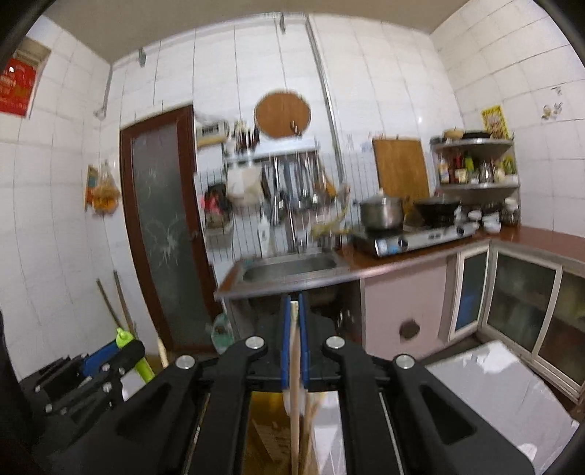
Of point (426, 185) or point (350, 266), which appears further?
point (426, 185)

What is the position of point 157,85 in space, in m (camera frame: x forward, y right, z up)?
(1.202, -1.031, 1.161)

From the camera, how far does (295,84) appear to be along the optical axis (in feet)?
4.287

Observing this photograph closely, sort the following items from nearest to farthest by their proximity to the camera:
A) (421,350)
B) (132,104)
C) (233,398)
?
(233,398) < (421,350) < (132,104)

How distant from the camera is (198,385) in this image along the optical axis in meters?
0.061

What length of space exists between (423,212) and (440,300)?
53.5 cm

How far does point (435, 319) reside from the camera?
108.2 centimetres

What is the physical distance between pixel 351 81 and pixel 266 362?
1.786 m

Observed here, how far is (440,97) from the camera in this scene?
4.568 ft

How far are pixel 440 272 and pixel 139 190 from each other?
6.534 ft

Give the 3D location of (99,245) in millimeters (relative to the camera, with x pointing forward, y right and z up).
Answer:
(1238, -1451, -53)

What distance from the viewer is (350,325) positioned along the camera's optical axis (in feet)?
3.517

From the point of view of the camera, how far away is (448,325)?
3.395 feet

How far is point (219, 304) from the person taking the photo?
148.1cm

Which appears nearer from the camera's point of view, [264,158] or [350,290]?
[350,290]

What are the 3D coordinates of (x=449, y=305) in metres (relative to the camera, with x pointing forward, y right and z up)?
(1.025, 0.900, -0.389)

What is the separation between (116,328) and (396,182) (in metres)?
2.309

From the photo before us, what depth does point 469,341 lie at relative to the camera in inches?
41.00

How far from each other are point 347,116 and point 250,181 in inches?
32.08

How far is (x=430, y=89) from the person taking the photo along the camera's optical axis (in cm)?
137.7

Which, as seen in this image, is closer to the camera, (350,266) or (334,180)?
(350,266)

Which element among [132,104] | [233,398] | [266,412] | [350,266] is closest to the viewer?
[233,398]

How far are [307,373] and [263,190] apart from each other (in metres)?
1.305
